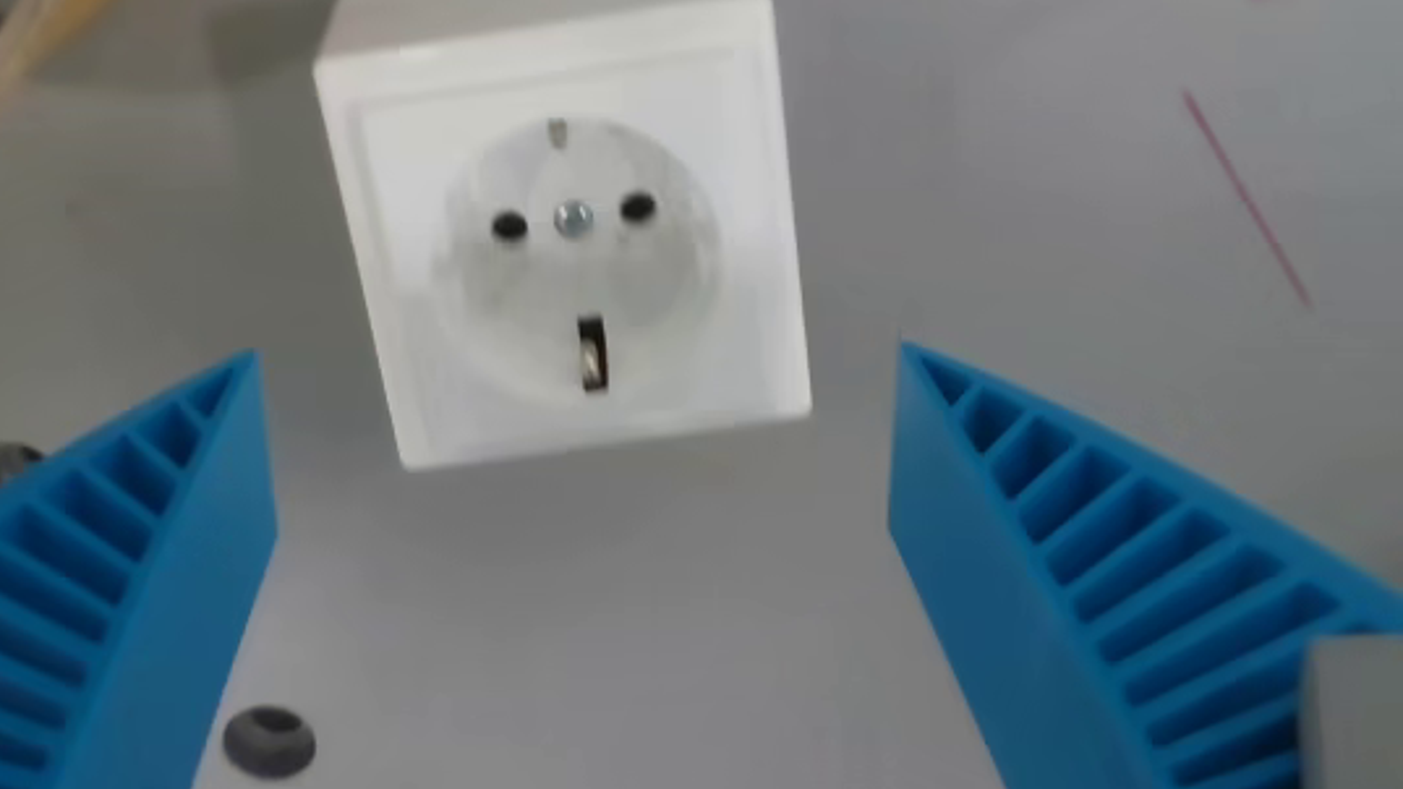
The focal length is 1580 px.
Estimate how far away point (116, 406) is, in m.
0.275
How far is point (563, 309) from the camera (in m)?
0.229
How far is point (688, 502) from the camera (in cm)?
28.4
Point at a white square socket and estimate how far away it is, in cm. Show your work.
Location: (557, 139)
Opposite edges: (355, 232), (786, 169)
Size in the image = √((786 − 355)² + (232 − 169)²) = 436 px
Real size ≈ 5.8 cm
Distance from the camera = focal length × real size / size in the image = 1580 × 5.8 / 436 = 21.0 cm
